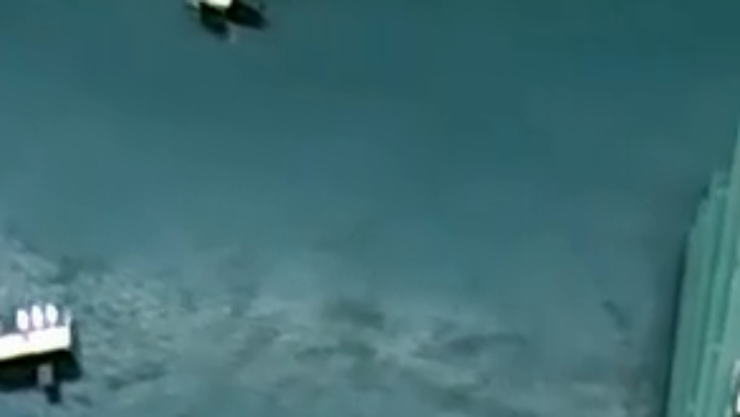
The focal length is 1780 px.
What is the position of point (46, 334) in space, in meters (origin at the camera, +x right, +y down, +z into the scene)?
(-0.045, 0.018, 0.247)

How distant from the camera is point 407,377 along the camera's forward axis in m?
0.25

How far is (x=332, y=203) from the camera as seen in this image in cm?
26.0

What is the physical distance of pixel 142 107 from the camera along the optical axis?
26.6 cm

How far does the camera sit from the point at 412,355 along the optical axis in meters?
0.25

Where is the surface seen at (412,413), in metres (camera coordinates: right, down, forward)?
(0.006, 0.029, 0.249)

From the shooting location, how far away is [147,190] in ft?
0.86

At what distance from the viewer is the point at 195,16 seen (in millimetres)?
271

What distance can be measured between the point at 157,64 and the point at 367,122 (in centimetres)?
3.3

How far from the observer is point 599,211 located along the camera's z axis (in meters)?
0.26

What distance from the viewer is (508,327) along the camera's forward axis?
0.828ft

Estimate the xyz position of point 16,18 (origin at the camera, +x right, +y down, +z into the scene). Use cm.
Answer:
(-5.5, -2.9, 27.4)

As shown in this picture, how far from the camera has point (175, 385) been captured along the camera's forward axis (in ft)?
0.82
